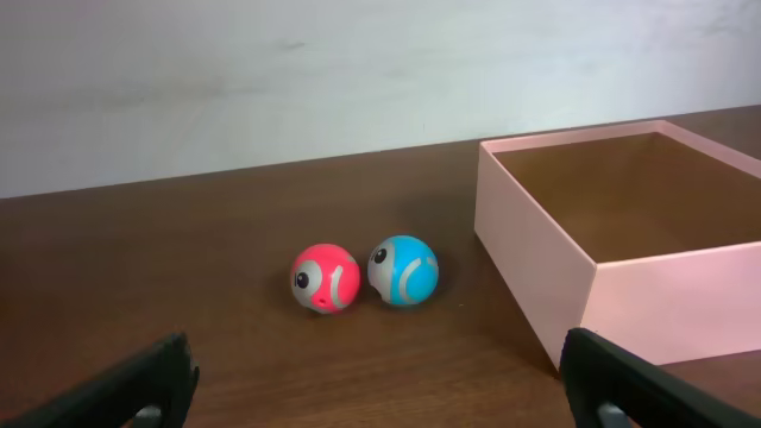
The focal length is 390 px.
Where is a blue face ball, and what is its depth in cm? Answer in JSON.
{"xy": [402, 265], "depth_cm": 30.2}
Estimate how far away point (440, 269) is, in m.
0.373
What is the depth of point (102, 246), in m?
0.452
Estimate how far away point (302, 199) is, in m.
0.513
